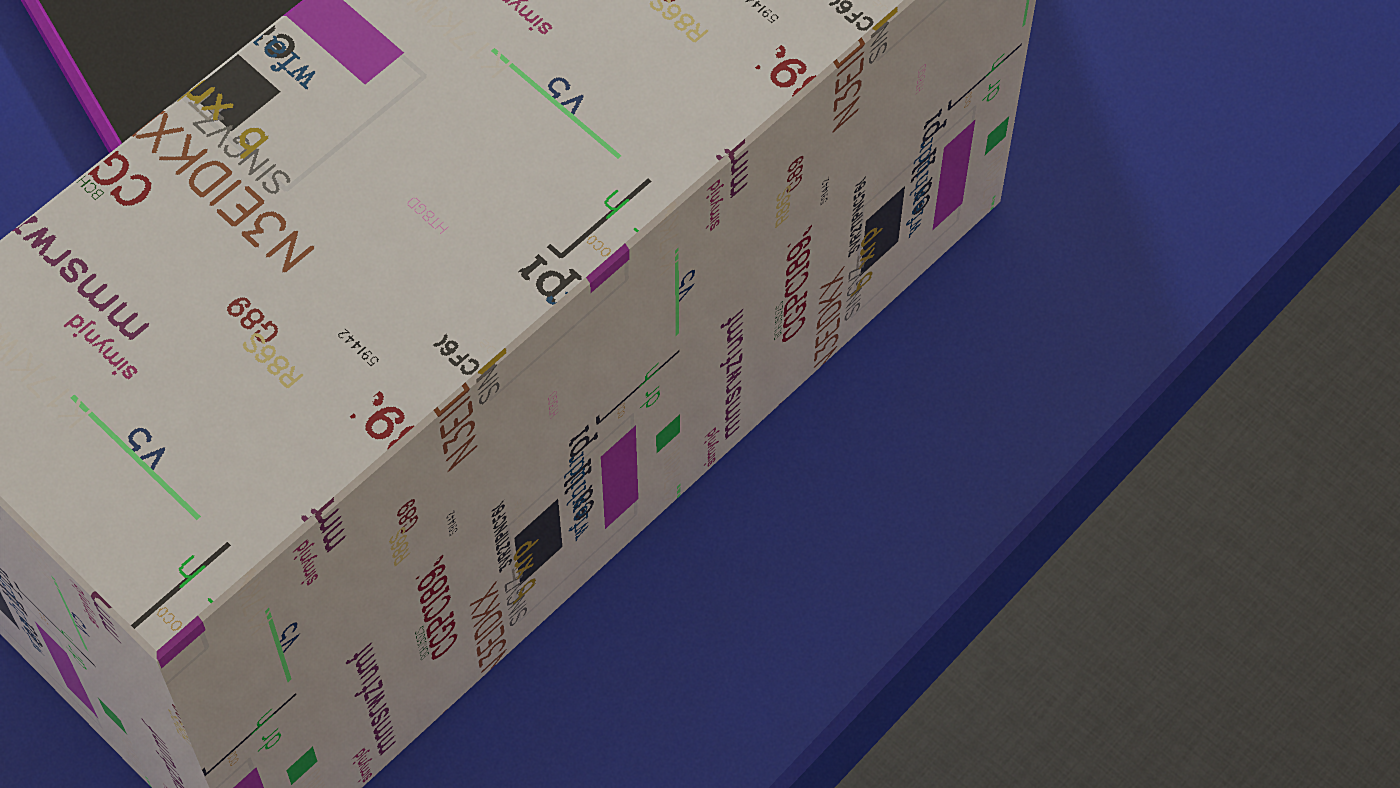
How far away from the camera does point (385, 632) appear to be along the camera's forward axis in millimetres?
439

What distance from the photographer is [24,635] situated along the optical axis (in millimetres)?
466

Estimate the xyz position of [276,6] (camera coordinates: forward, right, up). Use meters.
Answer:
(0.535, -0.075, 0.069)

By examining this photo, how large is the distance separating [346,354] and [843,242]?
0.103m

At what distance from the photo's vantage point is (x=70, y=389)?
15.83 inches

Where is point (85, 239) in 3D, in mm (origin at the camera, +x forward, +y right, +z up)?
(413, -84, 21)

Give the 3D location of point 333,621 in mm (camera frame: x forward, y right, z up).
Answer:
(421, -51, -32)

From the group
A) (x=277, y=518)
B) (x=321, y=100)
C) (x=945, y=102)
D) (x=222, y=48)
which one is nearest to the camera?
(x=277, y=518)

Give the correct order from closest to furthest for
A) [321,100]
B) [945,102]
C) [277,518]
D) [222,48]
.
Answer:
[277,518], [321,100], [945,102], [222,48]

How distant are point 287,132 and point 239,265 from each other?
0.022m

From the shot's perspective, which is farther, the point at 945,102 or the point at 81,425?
the point at 945,102

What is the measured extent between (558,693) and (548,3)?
0.383ft

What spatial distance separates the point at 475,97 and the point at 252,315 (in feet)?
0.149

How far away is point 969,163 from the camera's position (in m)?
0.499

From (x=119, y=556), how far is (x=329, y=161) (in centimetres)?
6.5

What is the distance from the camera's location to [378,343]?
1.330 feet

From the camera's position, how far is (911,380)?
51.0cm

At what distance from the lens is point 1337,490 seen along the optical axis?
1256mm

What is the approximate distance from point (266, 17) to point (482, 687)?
0.131 meters

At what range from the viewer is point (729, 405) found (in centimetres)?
48.8

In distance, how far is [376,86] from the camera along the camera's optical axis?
0.424 m

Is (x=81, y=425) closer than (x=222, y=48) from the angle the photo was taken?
Yes

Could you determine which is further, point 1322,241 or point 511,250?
point 1322,241
